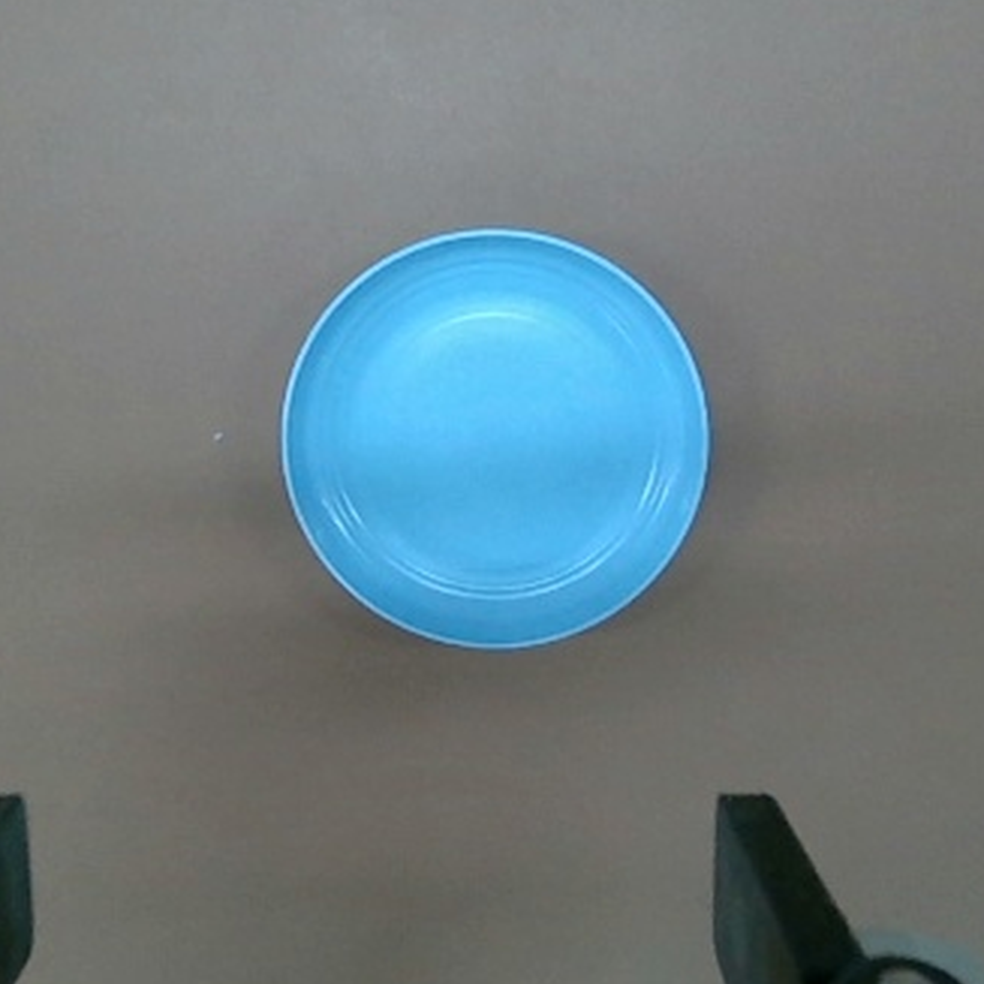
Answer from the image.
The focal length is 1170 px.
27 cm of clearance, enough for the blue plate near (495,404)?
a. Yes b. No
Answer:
a
